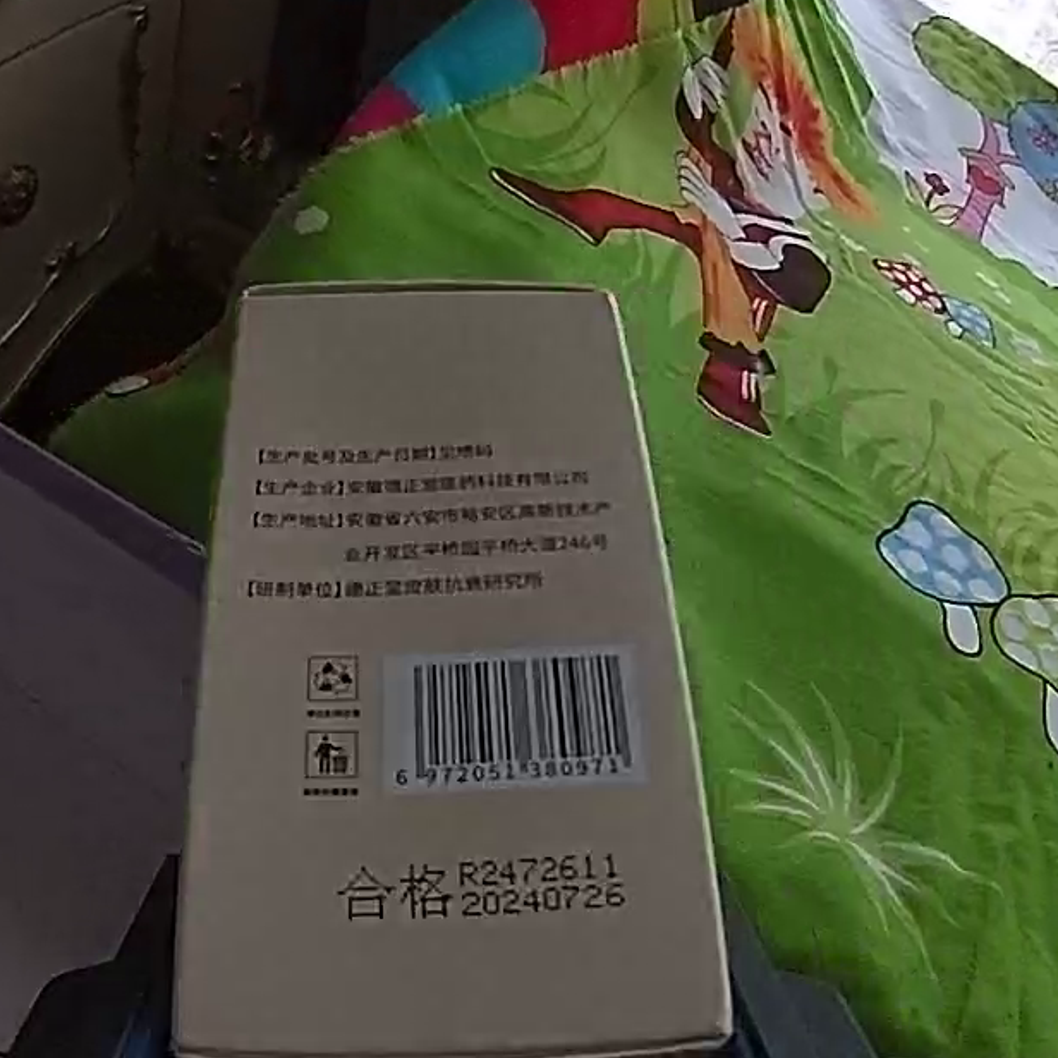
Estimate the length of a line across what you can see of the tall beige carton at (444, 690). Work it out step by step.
True span ≈ 4.8 cm
Endpoints: (200, 690), (684, 690)
Span in the image = 684 − 200 = 484 px
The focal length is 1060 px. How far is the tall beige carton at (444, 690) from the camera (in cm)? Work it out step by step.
Distance from the camera = focal length × true span / span in the image = 1060 × 4.8 / 484 = 10.5 cm
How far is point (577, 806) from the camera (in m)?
0.096
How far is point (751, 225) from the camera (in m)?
0.399
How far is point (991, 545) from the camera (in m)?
0.313
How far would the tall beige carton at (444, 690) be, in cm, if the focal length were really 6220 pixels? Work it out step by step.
Distance from the camera = focal length × true span / span in the image = 6220 × 4.8 / 484 = 61.7 cm
